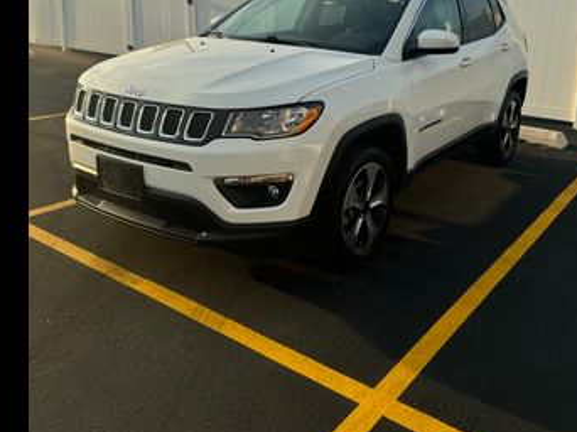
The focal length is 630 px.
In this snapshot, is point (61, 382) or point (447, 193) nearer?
point (61, 382)

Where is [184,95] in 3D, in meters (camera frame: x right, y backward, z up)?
(-0.54, -3.27, 0.63)

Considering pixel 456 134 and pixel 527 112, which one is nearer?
pixel 456 134

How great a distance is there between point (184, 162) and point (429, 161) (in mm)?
1914

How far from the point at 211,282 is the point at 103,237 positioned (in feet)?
3.49

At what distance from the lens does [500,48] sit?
541 cm

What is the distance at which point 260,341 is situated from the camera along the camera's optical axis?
321cm

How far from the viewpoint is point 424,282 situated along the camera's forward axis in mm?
3792

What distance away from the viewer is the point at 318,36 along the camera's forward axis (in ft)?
13.6

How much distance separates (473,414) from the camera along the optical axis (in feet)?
8.85

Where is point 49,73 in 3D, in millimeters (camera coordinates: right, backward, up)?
(-4527, -12103, 2719)

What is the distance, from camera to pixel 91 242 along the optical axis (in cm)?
435

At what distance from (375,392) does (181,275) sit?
4.88 ft

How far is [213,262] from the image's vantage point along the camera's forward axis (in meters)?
4.00

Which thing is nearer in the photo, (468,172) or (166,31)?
(468,172)

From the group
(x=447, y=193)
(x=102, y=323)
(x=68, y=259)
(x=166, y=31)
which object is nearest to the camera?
(x=102, y=323)

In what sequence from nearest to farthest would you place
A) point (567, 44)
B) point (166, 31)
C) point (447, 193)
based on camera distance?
point (447, 193)
point (567, 44)
point (166, 31)

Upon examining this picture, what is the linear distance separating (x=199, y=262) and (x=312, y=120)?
1294 mm

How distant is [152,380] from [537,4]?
24.3 feet

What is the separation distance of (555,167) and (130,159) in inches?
183

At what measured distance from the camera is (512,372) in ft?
9.73

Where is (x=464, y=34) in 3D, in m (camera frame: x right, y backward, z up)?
(1.41, -4.86, 1.45)

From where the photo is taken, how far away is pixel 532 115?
28.2ft
